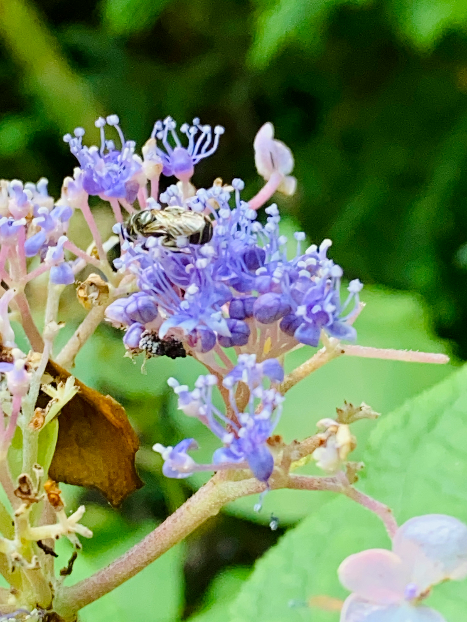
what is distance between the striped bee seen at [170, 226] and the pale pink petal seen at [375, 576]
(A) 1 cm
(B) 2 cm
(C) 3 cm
C
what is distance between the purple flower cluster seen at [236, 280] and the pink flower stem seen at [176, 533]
2 cm
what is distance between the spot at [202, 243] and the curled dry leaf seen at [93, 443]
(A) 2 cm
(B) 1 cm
A
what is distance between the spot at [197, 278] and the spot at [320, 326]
1 cm
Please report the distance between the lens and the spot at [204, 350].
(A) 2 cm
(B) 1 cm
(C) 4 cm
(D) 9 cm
D
